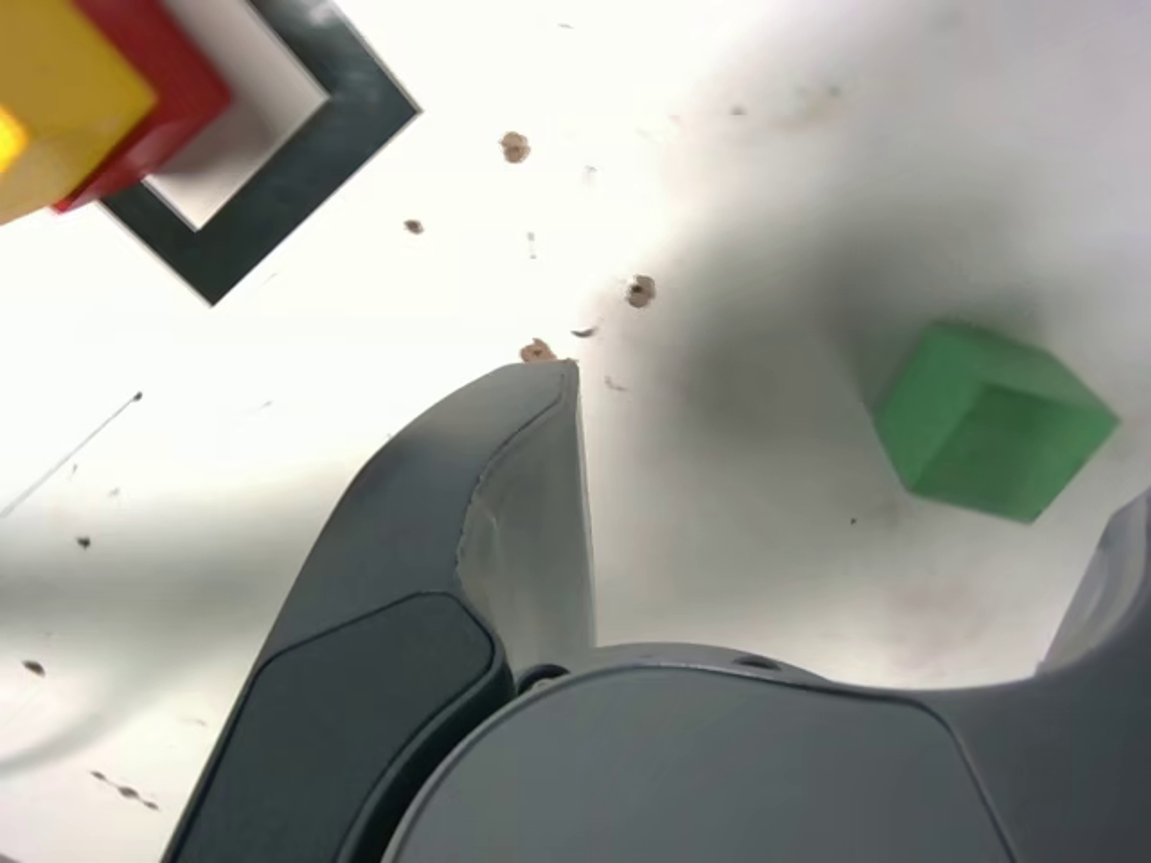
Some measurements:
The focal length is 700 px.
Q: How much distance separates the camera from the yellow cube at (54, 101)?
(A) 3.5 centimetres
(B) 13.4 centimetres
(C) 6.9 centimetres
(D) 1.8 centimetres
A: B
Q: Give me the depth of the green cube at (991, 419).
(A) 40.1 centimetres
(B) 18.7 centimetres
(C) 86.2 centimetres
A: B
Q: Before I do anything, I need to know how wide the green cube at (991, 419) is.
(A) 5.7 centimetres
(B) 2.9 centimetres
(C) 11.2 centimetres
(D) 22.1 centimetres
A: A
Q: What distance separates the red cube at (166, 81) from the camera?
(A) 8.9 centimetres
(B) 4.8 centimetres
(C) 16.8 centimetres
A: C
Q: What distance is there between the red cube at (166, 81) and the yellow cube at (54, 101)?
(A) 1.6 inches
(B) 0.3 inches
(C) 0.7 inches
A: A
